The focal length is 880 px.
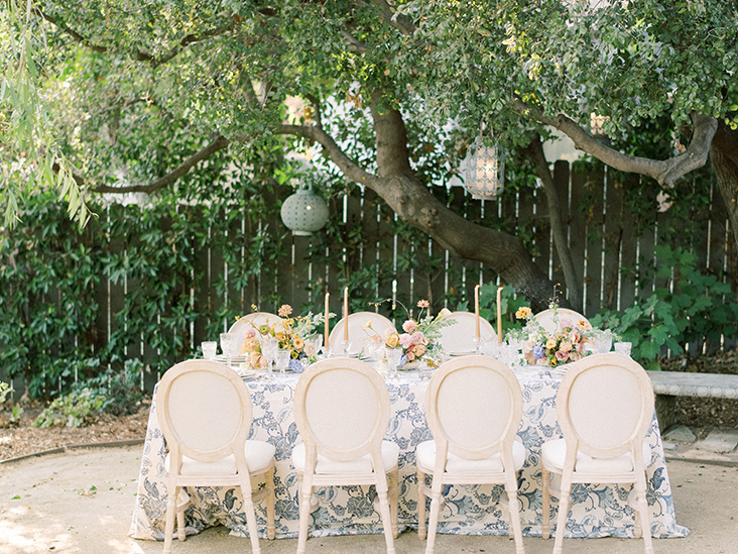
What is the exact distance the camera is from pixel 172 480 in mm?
3703

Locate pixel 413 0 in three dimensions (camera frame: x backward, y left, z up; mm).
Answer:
(-4903, -250, 1532)

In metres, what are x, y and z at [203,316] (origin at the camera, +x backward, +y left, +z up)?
(-7.20, 1.35, -0.32)

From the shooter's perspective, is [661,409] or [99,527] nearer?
[99,527]

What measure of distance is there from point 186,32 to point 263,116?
0.90m

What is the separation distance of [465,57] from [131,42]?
217cm

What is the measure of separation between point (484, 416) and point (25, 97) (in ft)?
7.05

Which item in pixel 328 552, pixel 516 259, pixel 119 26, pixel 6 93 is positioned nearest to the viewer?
pixel 6 93

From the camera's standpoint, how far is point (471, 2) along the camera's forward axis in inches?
175

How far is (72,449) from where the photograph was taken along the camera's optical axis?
5.81 metres

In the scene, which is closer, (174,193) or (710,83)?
(710,83)

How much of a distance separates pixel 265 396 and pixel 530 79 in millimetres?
2047

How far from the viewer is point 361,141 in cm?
706

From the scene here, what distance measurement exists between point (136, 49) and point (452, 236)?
251 centimetres

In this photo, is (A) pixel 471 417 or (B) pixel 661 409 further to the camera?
(B) pixel 661 409

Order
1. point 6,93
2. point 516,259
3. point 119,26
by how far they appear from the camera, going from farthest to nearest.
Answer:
point 516,259 → point 119,26 → point 6,93

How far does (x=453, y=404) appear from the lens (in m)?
3.65

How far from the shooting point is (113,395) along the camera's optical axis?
679 cm

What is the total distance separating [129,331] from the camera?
278 inches

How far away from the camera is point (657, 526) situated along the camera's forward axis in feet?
12.9

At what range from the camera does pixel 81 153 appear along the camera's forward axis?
22.7ft

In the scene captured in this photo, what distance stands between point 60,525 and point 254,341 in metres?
1.28

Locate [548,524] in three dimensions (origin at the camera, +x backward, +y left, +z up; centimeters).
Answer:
(-403, -83, -114)
